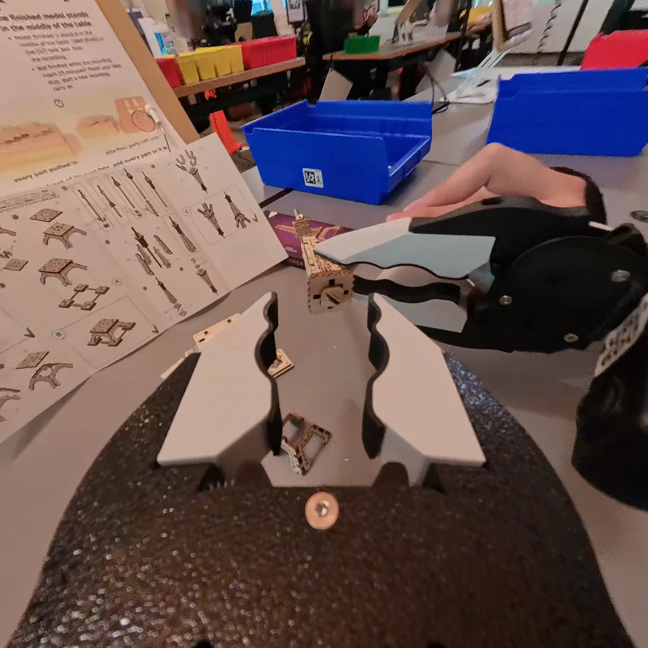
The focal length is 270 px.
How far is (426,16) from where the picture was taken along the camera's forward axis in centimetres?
328.3

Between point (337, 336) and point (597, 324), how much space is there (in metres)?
0.193

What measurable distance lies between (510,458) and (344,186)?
48.9 cm

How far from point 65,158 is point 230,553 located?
15.20 inches

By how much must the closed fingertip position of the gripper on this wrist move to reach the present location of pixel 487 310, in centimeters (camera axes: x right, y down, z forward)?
(9.4, 0.7, 0.3)

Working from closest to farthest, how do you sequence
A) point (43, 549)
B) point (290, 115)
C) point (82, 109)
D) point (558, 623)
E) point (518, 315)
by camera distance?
point (558, 623), point (518, 315), point (43, 549), point (82, 109), point (290, 115)

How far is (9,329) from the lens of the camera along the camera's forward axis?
232 mm

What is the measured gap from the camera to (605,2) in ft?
12.662

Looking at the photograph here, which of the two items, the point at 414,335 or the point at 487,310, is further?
the point at 487,310

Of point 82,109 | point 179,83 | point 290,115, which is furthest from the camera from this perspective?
point 179,83

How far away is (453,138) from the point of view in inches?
26.17

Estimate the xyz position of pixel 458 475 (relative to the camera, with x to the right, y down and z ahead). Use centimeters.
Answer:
(2.9, 3.3, 6.0)

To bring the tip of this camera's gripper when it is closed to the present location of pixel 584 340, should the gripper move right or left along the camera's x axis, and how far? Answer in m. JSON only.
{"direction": "right", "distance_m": 0.141}

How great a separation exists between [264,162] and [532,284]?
53.1cm

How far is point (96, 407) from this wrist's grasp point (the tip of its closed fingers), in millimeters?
253

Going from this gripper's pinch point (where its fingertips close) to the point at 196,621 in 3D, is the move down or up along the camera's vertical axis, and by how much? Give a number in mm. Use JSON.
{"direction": "down", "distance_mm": 56}

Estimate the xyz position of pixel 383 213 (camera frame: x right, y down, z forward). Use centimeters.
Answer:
(9.8, -18.2, 44.7)

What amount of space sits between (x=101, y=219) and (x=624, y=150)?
2.798 feet

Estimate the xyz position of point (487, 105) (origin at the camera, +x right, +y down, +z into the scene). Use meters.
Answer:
(0.511, -0.680, 0.848)

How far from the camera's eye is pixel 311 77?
9.937ft

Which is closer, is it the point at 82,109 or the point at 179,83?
the point at 82,109

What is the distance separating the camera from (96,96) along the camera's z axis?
0.926ft

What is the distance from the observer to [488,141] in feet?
1.923

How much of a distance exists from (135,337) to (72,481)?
0.135m

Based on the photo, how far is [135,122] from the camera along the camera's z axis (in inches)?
12.04

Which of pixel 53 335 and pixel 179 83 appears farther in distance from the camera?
pixel 179 83

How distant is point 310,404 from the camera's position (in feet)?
0.779
